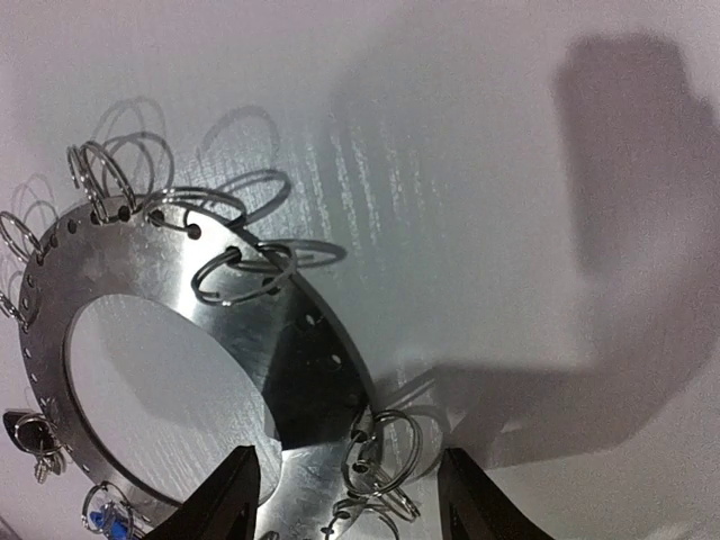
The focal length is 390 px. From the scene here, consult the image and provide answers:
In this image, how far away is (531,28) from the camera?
63 millimetres

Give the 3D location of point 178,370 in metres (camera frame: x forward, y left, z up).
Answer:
(0.097, 0.047, -0.028)

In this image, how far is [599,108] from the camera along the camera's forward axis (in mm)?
64

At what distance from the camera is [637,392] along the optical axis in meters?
0.077

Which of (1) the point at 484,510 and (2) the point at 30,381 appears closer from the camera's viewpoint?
(1) the point at 484,510

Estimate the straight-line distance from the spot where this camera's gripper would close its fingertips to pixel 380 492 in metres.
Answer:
0.013

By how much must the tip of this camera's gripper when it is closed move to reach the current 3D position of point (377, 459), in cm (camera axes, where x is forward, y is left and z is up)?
(-0.1, -0.7, 0.2)

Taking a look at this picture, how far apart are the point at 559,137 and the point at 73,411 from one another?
0.173m

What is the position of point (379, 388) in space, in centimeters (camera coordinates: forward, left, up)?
(8.8, -0.7, -2.8)

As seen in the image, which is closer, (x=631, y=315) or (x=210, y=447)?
(x=631, y=315)

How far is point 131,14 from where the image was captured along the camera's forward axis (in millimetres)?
74

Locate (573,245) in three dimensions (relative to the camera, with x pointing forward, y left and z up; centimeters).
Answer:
(7.2, -4.7, 0.5)

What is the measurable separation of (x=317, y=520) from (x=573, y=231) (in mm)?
108

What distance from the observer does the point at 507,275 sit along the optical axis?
0.251 ft

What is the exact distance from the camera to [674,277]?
69mm

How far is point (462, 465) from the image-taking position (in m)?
0.081

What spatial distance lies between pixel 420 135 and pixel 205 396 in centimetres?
8.5

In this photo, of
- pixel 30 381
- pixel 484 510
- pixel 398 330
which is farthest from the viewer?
pixel 30 381

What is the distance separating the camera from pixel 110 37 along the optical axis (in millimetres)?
77

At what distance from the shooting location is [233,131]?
0.078m

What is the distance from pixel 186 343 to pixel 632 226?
11.2 centimetres

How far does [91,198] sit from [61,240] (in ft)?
0.066

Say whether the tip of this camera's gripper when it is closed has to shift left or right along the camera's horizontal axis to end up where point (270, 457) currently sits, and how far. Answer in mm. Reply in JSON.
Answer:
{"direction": "left", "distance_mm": 23}

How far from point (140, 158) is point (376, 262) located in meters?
0.064

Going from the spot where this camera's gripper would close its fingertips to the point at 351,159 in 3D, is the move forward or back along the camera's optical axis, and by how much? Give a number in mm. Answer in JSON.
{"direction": "back", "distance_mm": 18}

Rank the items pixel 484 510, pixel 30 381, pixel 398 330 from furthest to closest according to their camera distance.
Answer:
1. pixel 30 381
2. pixel 398 330
3. pixel 484 510

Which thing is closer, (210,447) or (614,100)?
(614,100)
